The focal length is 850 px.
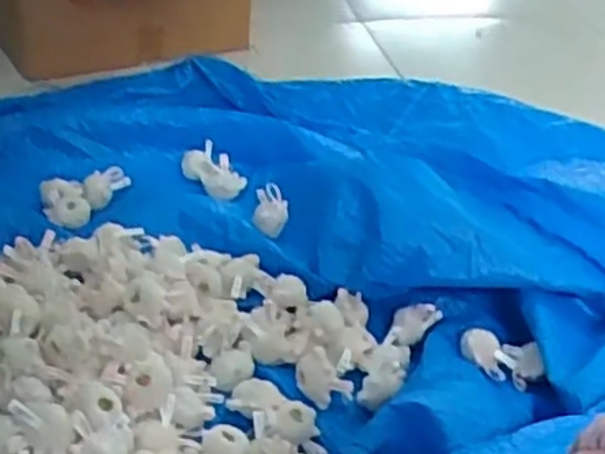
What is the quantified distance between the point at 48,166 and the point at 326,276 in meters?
0.510

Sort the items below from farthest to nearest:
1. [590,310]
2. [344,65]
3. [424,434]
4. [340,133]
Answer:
[344,65] → [340,133] → [590,310] → [424,434]

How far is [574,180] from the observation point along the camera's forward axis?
1.255 metres

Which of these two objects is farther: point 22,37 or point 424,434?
point 22,37

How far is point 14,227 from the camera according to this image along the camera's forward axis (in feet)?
3.788

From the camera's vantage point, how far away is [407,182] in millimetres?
1163

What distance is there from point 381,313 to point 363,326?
5.6cm

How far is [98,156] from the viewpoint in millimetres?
1372

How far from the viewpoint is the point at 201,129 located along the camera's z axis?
1.380 meters

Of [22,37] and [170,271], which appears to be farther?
[22,37]

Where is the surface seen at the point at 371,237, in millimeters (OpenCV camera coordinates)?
(91, 14, 1112)

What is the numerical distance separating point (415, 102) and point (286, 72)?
1.754ft

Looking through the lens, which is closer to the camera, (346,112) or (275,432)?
(275,432)

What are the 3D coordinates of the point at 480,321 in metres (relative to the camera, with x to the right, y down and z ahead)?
(0.248, 0.131, 1.171)

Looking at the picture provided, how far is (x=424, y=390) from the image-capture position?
911 mm

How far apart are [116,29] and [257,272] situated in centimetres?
69.0

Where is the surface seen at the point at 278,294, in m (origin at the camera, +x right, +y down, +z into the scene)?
(-0.032, 0.088, 1.107)

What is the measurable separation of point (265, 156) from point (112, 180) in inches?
9.86

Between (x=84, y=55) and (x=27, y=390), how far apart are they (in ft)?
2.826

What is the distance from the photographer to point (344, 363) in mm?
1037

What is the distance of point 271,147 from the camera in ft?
4.517

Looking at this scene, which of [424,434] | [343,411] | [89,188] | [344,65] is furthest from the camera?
[344,65]

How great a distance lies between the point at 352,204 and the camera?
113.3 centimetres
